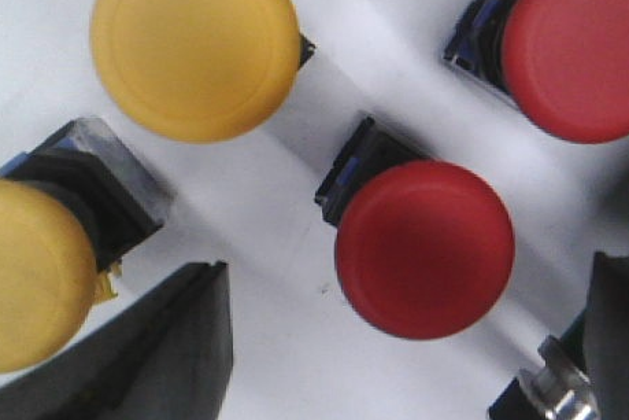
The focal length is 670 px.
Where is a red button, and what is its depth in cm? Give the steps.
Position in the image: (425, 245)
Endpoints: (336, 249), (514, 249)
Size in the image = 514 - 336 = 178 px
Actual size ~ 3.8 cm
Depth = focal length * actual size / size in the image = 670 * 3.8 / 178 = 14.3 cm
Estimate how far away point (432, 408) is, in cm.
22.6
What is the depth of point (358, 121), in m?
0.209
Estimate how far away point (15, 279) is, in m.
0.129
